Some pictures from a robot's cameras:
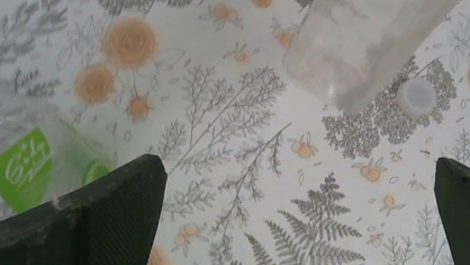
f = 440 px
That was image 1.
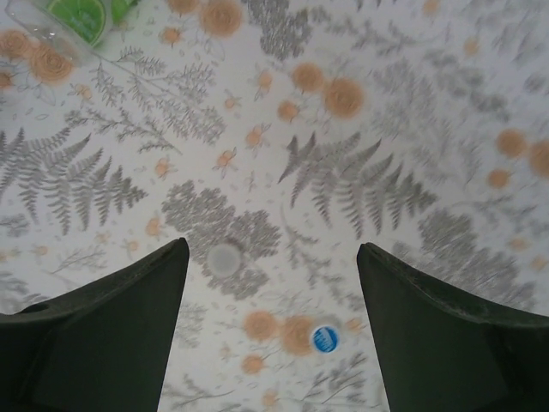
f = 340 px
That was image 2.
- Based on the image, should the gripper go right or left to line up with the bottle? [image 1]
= left
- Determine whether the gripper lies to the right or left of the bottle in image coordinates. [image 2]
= right
